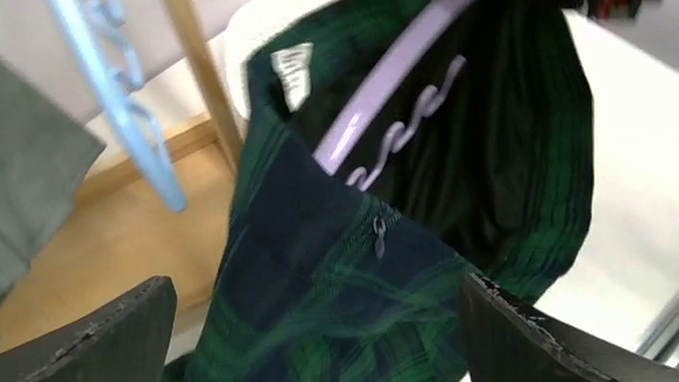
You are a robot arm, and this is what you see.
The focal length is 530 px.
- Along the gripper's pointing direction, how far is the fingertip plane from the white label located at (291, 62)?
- 19.3 centimeters
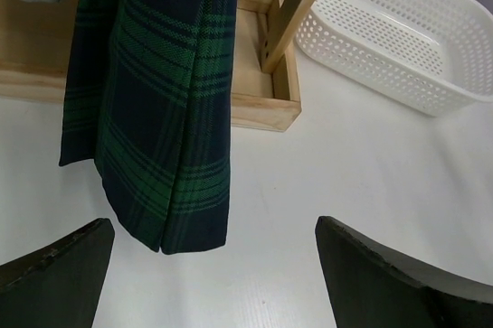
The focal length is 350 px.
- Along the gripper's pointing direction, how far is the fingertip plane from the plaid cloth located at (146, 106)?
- 7.8 centimeters
